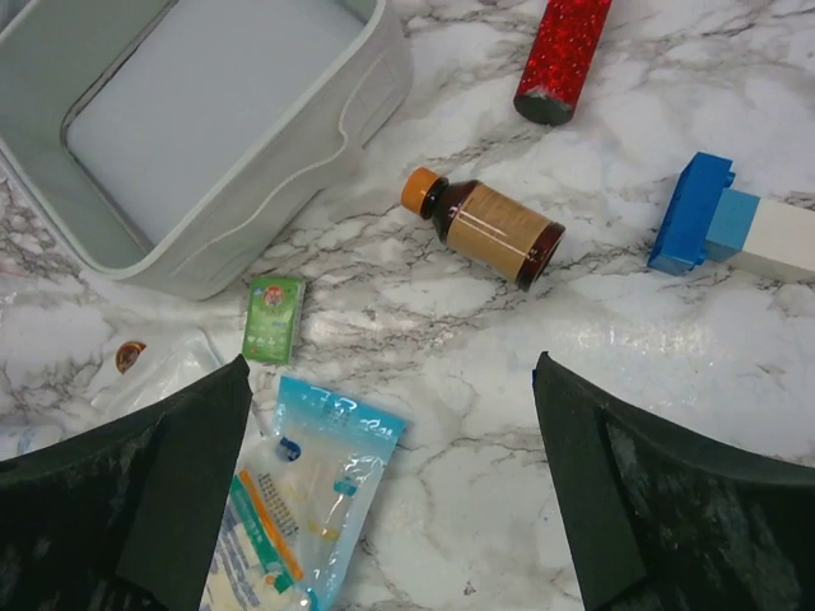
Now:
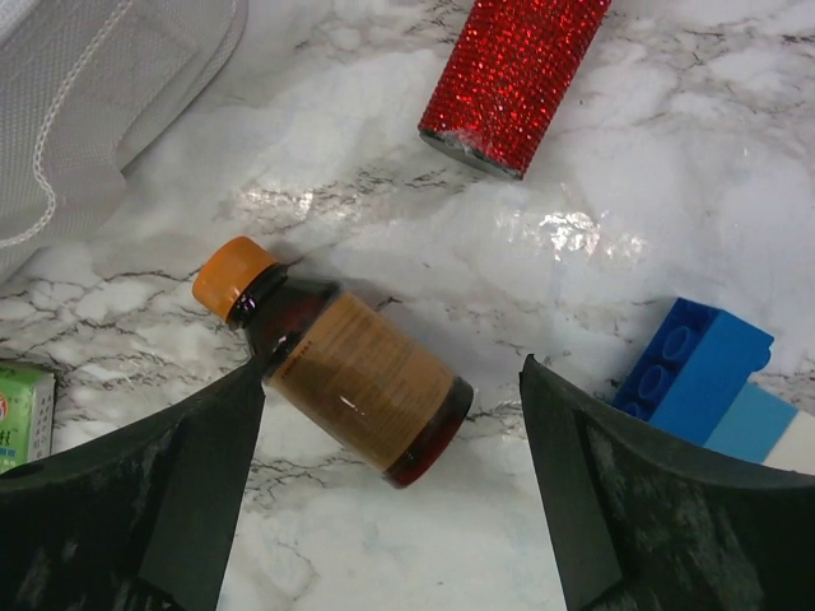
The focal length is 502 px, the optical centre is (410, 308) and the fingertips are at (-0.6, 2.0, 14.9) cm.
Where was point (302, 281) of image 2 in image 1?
[457, 183]
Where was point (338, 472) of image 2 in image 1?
[485, 318]
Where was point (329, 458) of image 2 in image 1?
[478, 309]
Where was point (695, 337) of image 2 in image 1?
[686, 175]
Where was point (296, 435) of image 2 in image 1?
[456, 296]
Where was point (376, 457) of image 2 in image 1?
[510, 272]
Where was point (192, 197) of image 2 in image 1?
[387, 169]
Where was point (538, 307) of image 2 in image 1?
[596, 194]
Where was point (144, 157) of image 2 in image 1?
[363, 149]
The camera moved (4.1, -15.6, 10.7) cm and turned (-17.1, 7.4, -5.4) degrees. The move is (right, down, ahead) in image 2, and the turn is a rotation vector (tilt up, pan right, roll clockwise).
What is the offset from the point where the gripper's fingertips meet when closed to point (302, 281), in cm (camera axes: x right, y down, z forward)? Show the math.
Match in image 1: (457, 183)
Lens distortion: small
Corrected for the turn = (457, 183) rotated by (17.1, -7.4, 5.4) degrees = (414, 9)
Parallax in y = 9 − 281 = -272 px
Pixels from centre = 9 − 308 = -299 px
Depth = (focal length × move down − pixels from centre × move ahead) / parallax = (502 × (-15.6) − (-299) × 10.7) / (-272) = (-7831.2 − (-3199.3)) / (-272) = -4631.9 / (-272) = 17.0 cm
Right of the camera = (x − centre x) × depth / focal length = (302 − 410) × 17.0 / 502 = -3.7 cm
Down from the camera = (y − centre y) × depth / focal length = (281 − 308) × 17.0 / 502 = -0.9 cm
From the fingertips = (right, down, depth) − fingertips = (-3.7, -0.9, 17.0) − (-0.6, 2.0, 14.9) = (-3.1, -2.9, 2.1) cm
Between the fingers? no
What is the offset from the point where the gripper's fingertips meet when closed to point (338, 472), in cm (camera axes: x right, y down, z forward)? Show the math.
Match in image 1: (485, 318)
Lens distortion: small
Corrected for the turn = (485, 318) rotated by (17.1, -7.4, 5.4) degrees = (427, 169)
Parallax in y = 169 − 472 = -303 px
Pixels from centre = 169 − 308 = -139 px
Depth = (focal length × move down − pixels from centre × move ahead) / parallax = (502 × (-15.6) − (-139) × 10.7) / (-303) = (-7831.2 − (-1487.3)) / (-303) = -6343.9 / (-303) = 20.9 cm
Right of the camera = (x − centre x) × depth / focal length = (338 − 410) × 20.9 / 502 = -3.0 cm
Down from the camera = (y − centre y) × depth / focal length = (472 − 308) × 20.9 / 502 = 6.8 cm
From the fingertips = (right, down, depth) − fingertips = (-3.0, 6.8, 20.9) − (-0.6, 2.0, 14.9) = (-2.4, 4.8, 6.0) cm
Between the fingers? no
